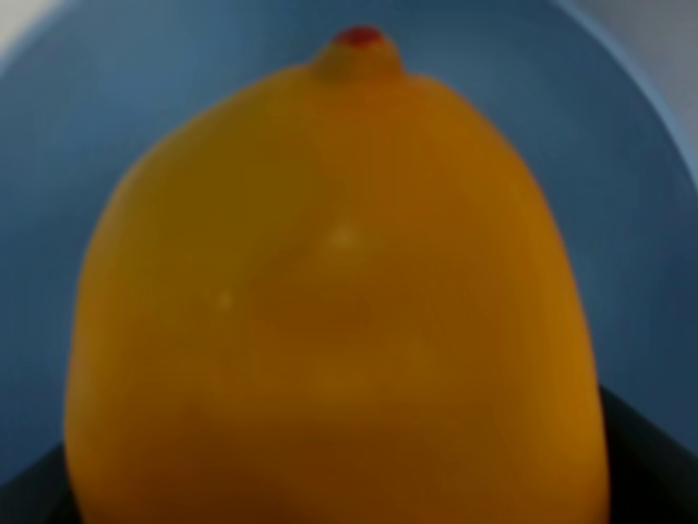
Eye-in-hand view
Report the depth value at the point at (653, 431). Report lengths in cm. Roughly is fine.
10 cm from the camera.
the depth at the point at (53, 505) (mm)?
The depth is 79 mm.
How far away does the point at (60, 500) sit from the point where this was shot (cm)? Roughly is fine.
Approximately 8 cm.
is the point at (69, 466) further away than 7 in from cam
No
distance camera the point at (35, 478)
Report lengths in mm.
Maybe 85 mm.
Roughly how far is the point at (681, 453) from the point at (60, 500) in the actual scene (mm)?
It's about 81 mm.
